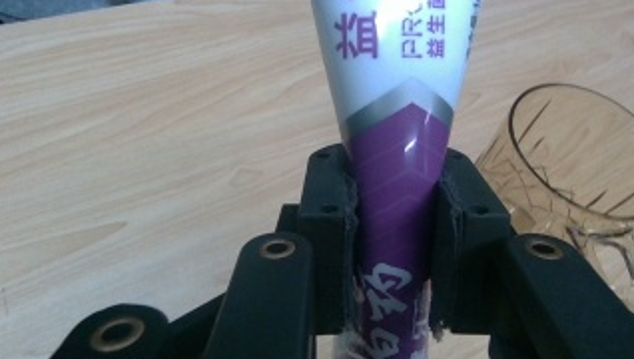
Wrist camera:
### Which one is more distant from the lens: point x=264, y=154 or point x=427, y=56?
Point x=264, y=154

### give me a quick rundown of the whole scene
A black two-jaw gripper is in front of a light wood-grain surface, with a purple and white tube with Chinese lettering between its jaws. A transparent amber-tinted glass is on the right. The rest of the surface in view is mostly clear.

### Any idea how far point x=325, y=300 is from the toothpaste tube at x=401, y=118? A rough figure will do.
37 millimetres

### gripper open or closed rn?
closed on an object

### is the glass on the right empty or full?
looks empty

